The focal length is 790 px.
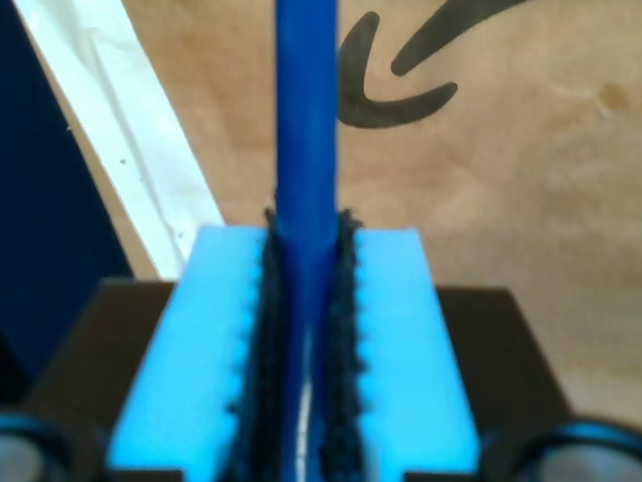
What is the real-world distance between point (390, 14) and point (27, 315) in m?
0.277

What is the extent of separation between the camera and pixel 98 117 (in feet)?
1.146

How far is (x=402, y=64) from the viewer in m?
0.322

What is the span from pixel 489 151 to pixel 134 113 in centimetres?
15.4

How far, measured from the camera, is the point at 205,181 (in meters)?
0.358

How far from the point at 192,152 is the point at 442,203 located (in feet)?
0.373

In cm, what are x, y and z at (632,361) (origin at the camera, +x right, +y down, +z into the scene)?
(15.5, 6.0, 39.5)

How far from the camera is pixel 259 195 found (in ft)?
1.181

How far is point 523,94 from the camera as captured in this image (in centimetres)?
32.3

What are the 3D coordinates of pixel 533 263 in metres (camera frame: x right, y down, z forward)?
(0.099, 0.010, 0.370)

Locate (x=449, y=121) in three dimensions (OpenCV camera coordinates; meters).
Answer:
(0.054, -0.050, 0.334)

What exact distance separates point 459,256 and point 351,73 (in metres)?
0.104

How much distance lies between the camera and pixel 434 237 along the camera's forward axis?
36.9 centimetres

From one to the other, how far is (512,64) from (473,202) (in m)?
0.066

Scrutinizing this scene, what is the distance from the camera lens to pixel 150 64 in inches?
13.02

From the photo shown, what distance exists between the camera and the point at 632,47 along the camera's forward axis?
305mm

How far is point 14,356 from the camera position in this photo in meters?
0.479

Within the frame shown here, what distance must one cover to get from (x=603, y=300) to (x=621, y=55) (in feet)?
0.404
